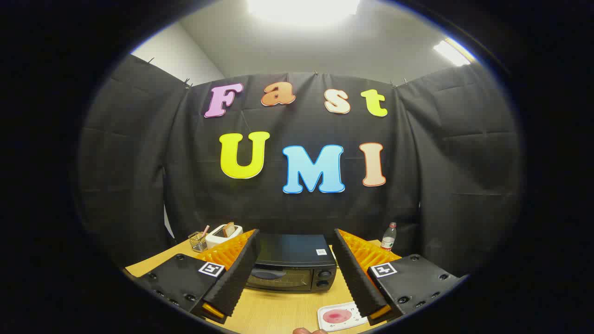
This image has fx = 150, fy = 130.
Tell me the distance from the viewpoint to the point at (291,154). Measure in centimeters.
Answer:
I'd estimate 82.1 centimeters.
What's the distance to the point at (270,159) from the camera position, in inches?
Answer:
Approximately 32.1 inches.
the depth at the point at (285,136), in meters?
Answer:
0.827 meters from the camera.
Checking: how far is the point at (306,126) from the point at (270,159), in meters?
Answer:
Around 0.299 meters, point to point.
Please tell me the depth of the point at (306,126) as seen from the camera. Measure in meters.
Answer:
About 0.834 meters from the camera.
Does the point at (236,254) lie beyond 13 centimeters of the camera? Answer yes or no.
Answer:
no
